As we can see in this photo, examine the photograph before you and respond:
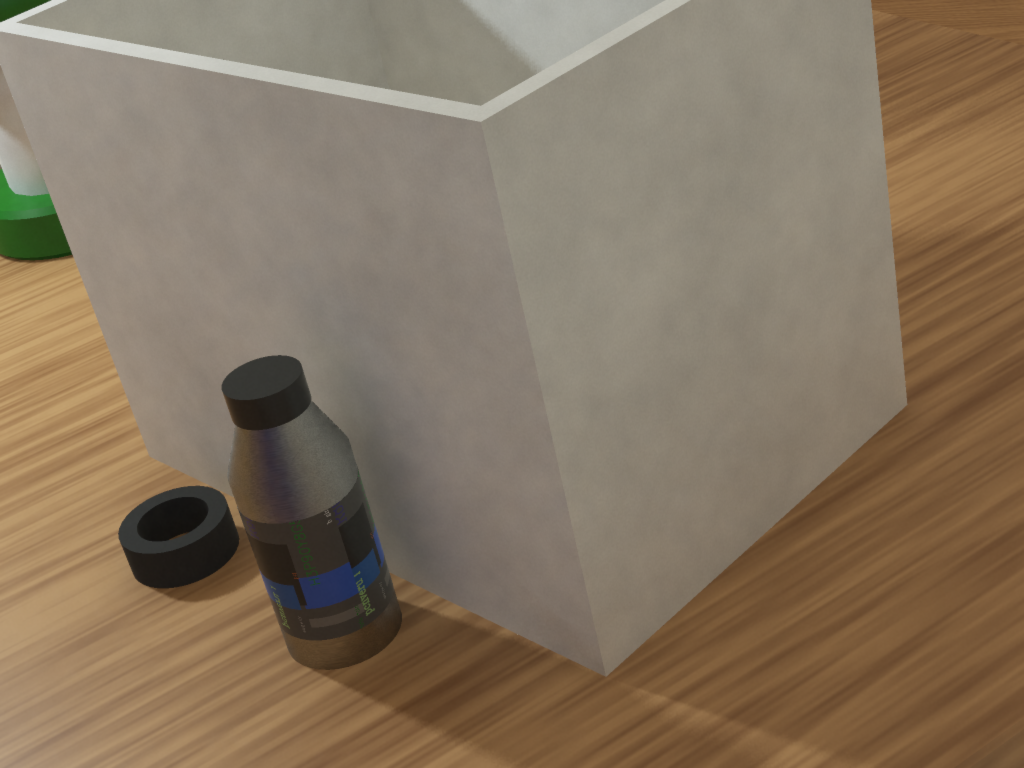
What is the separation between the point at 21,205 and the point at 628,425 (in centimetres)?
58.5

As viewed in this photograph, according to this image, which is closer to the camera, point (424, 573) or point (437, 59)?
point (424, 573)

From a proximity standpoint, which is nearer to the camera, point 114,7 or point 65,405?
point 114,7

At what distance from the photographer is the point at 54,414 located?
851 mm

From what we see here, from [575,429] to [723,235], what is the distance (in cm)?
9.3

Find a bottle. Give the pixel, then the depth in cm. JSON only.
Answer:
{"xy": [307, 518], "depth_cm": 59.2}

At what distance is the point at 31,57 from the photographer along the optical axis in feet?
2.189

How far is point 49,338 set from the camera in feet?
3.052

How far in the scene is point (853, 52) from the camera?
610 mm

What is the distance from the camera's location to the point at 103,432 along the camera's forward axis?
824mm

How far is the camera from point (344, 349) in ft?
1.993

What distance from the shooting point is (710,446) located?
1.987ft

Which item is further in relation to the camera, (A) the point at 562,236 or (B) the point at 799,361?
(B) the point at 799,361

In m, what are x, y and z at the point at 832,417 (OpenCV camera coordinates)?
(0.130, 0.014, 0.662)

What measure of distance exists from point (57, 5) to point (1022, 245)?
466 mm

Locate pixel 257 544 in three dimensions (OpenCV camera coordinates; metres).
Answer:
(-0.095, 0.060, 0.606)

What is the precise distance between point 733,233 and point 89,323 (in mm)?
478

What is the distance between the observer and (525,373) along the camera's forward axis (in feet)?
1.746
